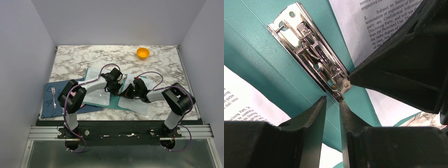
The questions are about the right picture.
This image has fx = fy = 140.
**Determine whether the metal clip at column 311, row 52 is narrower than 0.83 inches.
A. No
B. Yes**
A.

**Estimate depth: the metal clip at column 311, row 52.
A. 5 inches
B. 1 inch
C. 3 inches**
A.

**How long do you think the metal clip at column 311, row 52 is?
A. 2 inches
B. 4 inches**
B.

